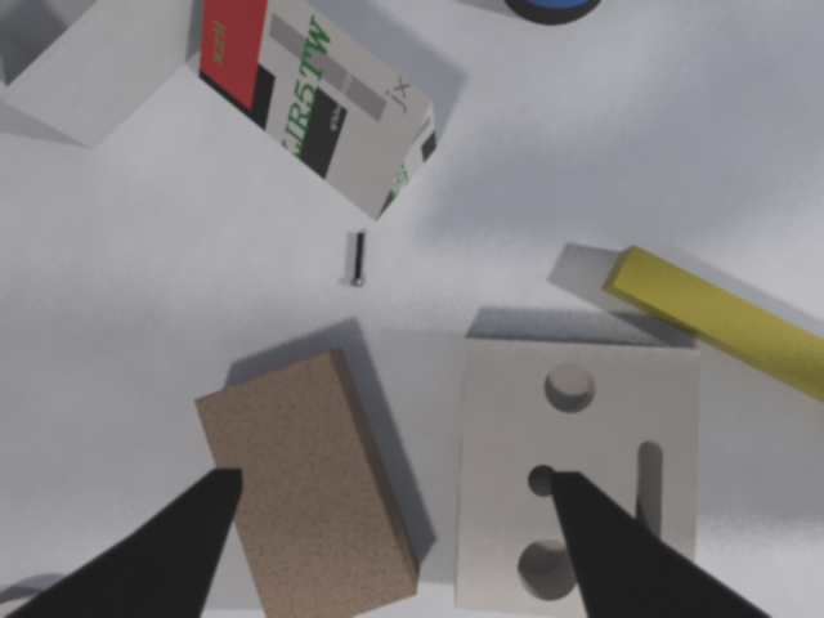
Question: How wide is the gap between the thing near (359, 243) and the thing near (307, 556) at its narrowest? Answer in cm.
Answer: 3

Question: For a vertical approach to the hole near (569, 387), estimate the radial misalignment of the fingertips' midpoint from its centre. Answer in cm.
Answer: 7

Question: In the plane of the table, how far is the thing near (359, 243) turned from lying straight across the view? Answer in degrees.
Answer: 86

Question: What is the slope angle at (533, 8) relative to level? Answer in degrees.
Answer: 89

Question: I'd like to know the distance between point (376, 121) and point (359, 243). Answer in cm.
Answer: 6

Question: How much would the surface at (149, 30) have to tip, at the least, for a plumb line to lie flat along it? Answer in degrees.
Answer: 0

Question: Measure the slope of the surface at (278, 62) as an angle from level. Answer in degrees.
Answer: 49

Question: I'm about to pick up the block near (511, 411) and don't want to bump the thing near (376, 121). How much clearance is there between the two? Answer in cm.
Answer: 8

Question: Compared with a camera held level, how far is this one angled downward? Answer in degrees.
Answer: 85

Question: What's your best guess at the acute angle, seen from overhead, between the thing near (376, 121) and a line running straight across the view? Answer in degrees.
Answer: 40

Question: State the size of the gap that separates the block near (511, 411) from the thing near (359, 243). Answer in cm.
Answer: 6

